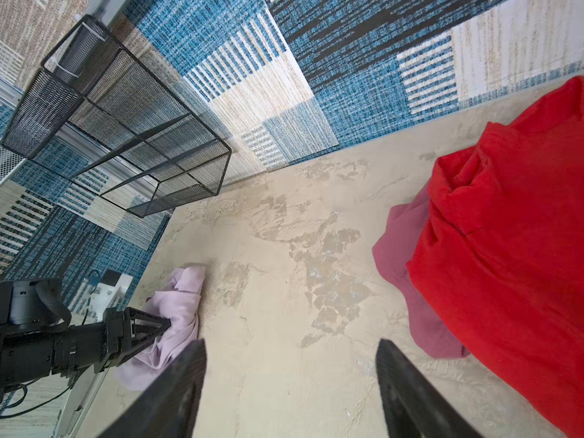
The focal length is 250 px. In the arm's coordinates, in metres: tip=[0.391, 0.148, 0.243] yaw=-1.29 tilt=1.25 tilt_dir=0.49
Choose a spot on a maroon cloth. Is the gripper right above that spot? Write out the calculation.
Maroon cloth: at (399, 250)
Going straight down, the gripper lands at: (416, 409)
Error right in the picture ≈ 0.035 m (measured parallel to the ground, though from here the point appears left of the landing spot)
Error up in the picture ≈ 0.130 m
Picture right, in the arm's axes = (cos(yaw), sin(yaw)) = (cos(-1.29), sin(-1.29)) = (0.277, -0.961)
Picture up, in the arm's axes = (-sin(yaw), cos(yaw)) = (0.961, 0.277)
Move = error right × picture right + error up × picture up = 0.035 × (0.277, -0.961) + 0.130 × (0.961, 0.277) = (0.135, 0.002) m
New position = tip + move = (0.391, 0.148) + (0.135, 0.002) = (0.526, 0.150) m
Distance to move = √(0.135² + 0.002²) = 0.135 m
Lined up (within 0.02 m)? 0.135 ≥ 0.02, so no
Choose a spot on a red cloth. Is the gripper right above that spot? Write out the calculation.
Red cloth: at (551, 189)
Going straight down, the gripper lands at: (416, 409)
Error right in the picture ≈ 0.166 m
Error up in the picture ≈ 0.124 m
Picture right, in the arm's axes = (cos(yaw), sin(yaw)) = (cos(-1.29), sin(-1.29)) = (0.277, -0.961)
Picture up, in the arm's axes = (-sin(yaw), cos(yaw)) = (0.961, 0.277)
Move = error right × picture right + error up × picture up = 0.166 × (0.277, -0.961) + 0.124 × (0.961, 0.277) = (0.165, -0.125) m
New position = tip + move = (0.391, 0.148) + (0.165, -0.125) = (0.556, 0.023) m
Distance to move = √(0.165² + (-0.125)²) = 0.207 m
Lined up (within 0.02 m)? 0.207 ≥ 0.02, so no
